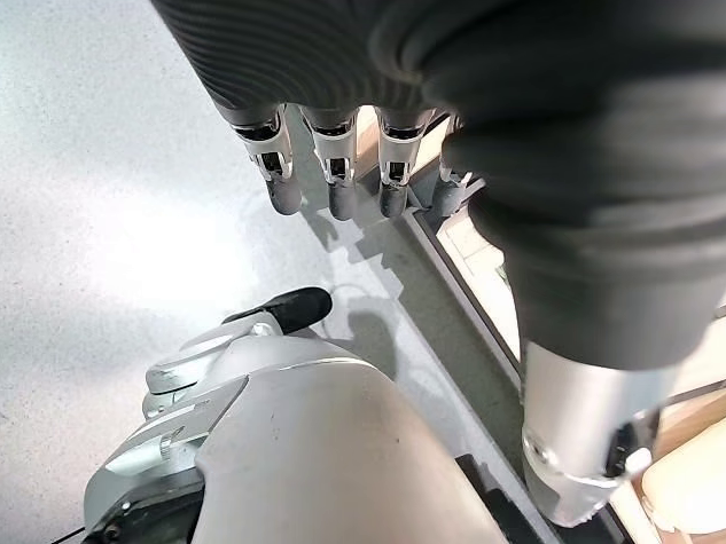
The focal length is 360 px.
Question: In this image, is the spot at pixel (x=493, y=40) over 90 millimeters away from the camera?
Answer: no

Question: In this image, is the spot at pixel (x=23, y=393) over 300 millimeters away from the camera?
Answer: yes

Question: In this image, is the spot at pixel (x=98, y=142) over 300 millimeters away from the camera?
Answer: yes

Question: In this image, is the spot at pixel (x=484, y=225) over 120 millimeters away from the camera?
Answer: no

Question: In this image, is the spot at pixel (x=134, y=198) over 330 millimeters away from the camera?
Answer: yes

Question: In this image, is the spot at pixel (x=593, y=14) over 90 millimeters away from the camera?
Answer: no

